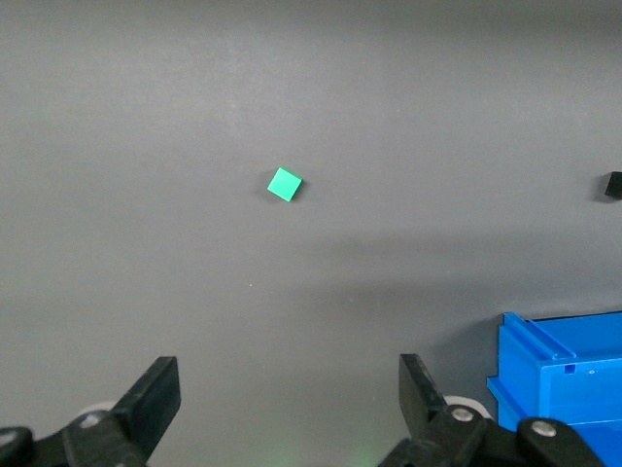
Q: What two moves in the plane normal to the approach direction would put the TCP in line with the green cube seen at (284, 184) in metres? Not visible? Then just say "N/A".
A: 0.033 to the left and 0.105 up
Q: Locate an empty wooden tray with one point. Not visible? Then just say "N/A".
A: N/A
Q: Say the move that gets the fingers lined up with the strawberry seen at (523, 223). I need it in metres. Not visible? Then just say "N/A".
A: N/A
